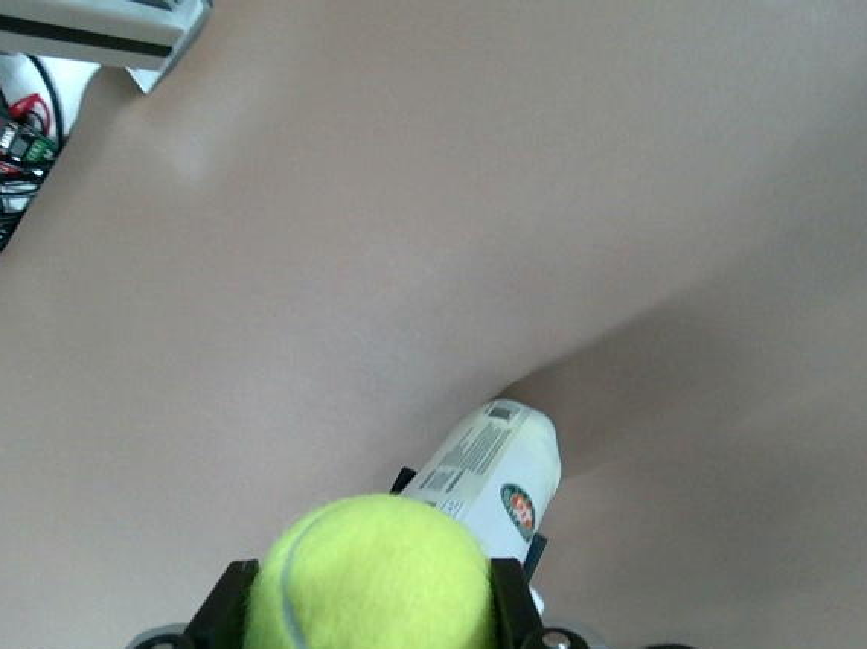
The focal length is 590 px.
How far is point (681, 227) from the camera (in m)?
0.310
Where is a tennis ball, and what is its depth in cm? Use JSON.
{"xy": [371, 633], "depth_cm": 11.5}
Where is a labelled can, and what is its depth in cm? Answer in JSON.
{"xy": [492, 476], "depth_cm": 24.9}
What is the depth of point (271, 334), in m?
0.414
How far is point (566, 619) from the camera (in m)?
0.399
